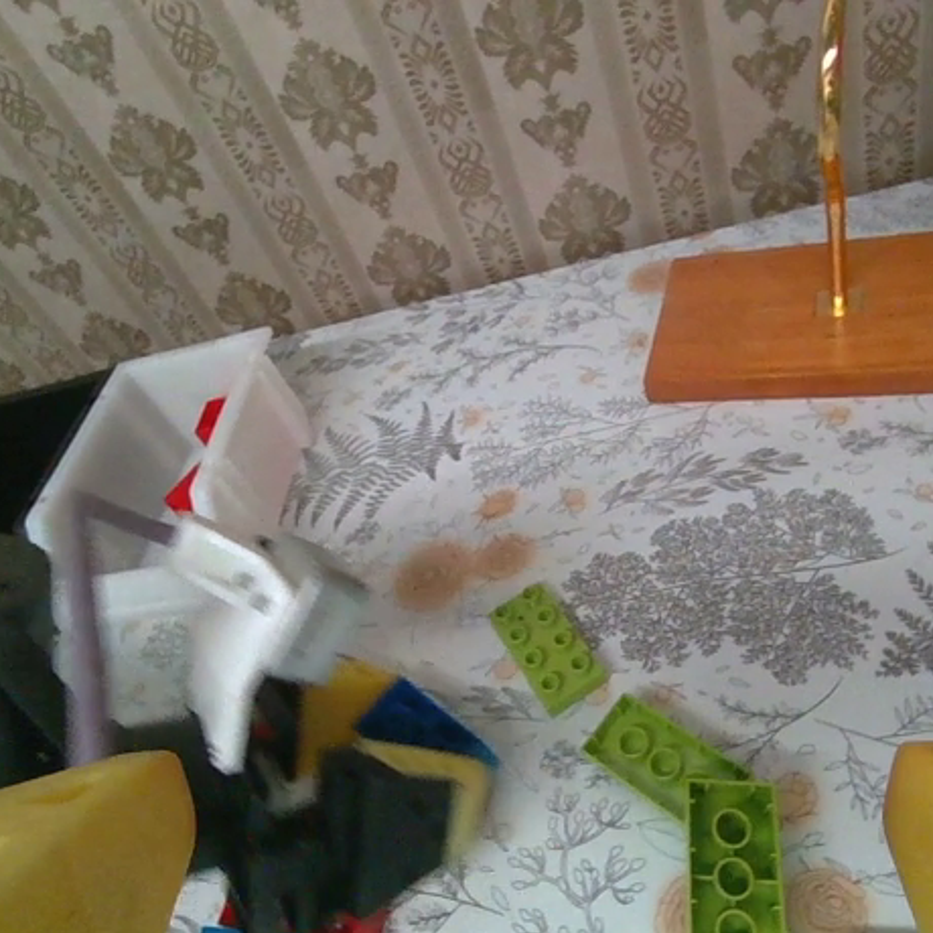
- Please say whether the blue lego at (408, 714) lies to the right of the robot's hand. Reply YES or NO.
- NO
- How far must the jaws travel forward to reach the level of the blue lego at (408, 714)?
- 20.3 cm
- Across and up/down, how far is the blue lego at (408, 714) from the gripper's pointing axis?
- left 5.2 cm, down 16.6 cm
